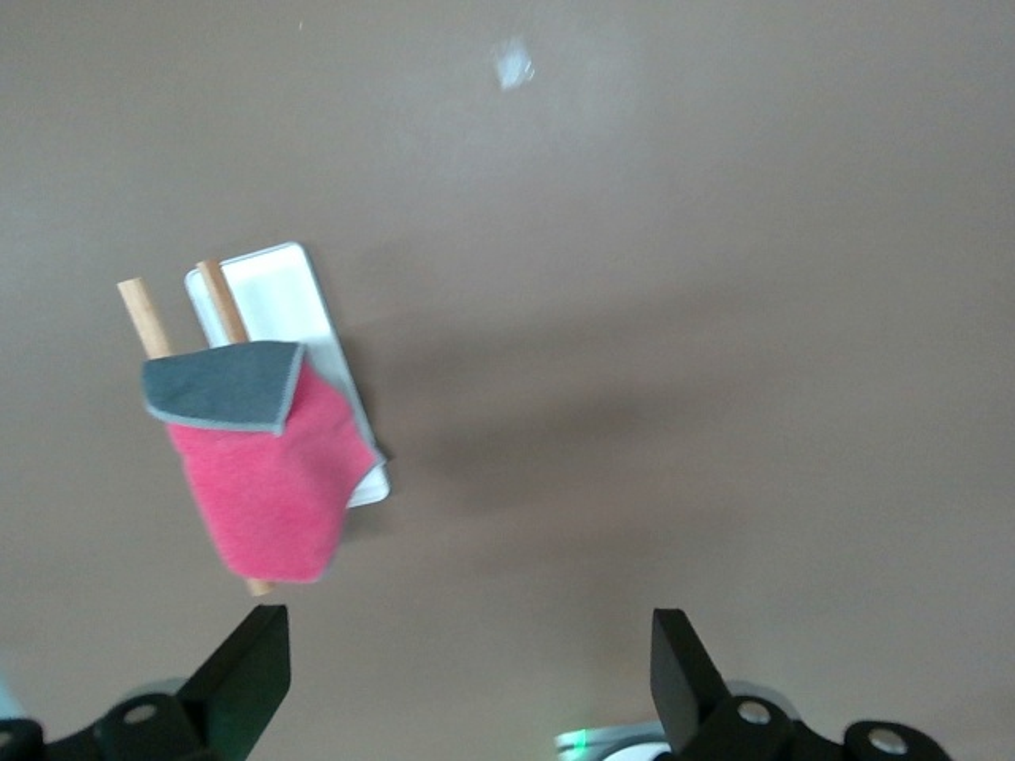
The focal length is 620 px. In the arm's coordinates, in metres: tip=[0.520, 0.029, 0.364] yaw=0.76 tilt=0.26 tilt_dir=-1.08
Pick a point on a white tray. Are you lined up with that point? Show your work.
White tray: pixel (273, 284)
Where the gripper would land: (529, 316)
Gap right in the image ≈ -0.214 m
Gap up in the image ≈ 0.031 m
Image right, in the arm's axes = (cos(yaw), sin(yaw)) = (cos(0.76), sin(0.76)) = (0.725, 0.689)
Image up, in the arm's axes = (-sin(yaw), cos(yaw)) = (-0.689, 0.725)
Move = gap right × image right + gap up × image up = -0.214 × (0.725, 0.689) + 0.031 × (-0.689, 0.725) = (-0.177, -0.125) m
Goal = tip + move = (0.520, 0.029) + (-0.177, -0.125) = (0.343, -0.096) m
Length of the move = √((-0.177)² + (-0.125)²) = 0.217 m
Lined up (within 0.02 m)? 0.217 ≥ 0.02, so no
